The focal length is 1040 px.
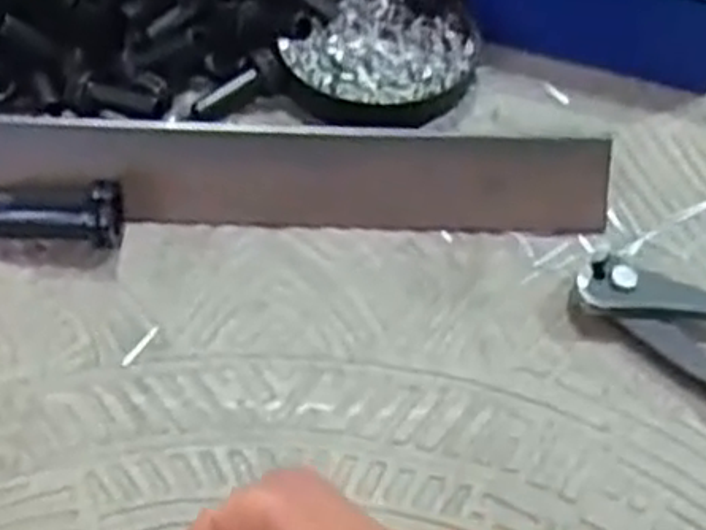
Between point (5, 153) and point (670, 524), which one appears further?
point (5, 153)

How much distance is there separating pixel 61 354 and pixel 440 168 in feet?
0.500

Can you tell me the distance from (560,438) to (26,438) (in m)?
0.172

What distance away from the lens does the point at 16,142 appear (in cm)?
37.4

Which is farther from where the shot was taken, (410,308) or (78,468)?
(410,308)

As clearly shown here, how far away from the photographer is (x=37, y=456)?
0.318 metres

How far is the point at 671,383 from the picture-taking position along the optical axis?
13.92 inches

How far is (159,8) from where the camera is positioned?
41.9cm

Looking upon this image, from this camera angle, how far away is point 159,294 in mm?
362

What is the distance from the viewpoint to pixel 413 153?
388 millimetres

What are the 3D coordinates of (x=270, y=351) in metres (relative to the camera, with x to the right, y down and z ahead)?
(-0.028, 0.030, 0.352)

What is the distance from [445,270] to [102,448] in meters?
0.138

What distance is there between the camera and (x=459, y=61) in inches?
17.11

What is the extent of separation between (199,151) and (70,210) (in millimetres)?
52

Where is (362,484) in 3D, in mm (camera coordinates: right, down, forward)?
(3, 69, 323)

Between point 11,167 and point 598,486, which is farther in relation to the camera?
point 11,167

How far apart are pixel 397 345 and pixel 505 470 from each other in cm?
5.8

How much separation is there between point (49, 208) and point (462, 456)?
16.5 cm

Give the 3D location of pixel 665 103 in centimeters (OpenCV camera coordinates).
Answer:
(13.3, -6.8, 44.8)

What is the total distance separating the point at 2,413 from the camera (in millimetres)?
327

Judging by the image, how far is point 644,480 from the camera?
33.3 centimetres
